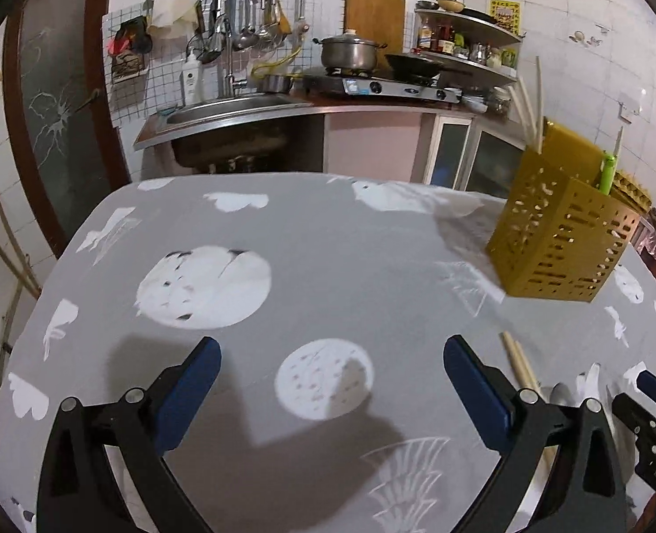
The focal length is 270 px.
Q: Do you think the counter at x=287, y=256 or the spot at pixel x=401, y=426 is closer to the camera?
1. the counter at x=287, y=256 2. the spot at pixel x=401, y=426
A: 2
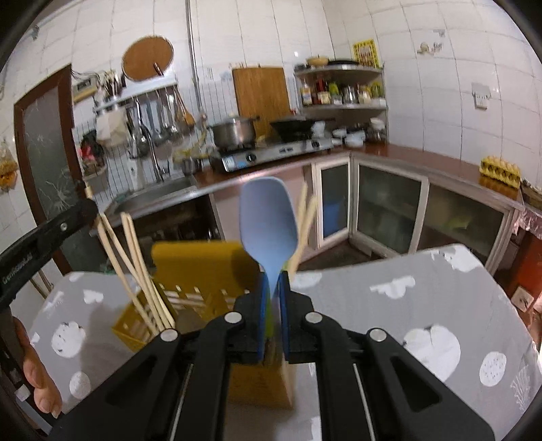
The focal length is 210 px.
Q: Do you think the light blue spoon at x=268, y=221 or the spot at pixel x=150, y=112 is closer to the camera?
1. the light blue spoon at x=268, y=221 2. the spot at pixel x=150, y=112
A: 1
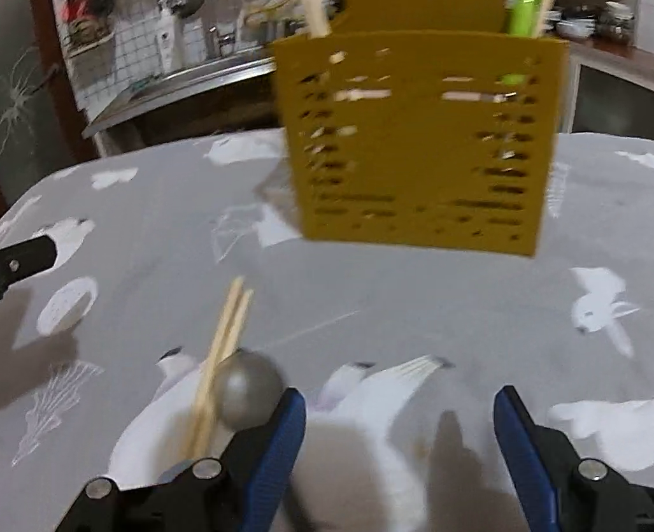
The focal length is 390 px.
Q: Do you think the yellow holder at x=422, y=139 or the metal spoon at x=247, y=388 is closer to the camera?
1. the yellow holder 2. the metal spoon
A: 2
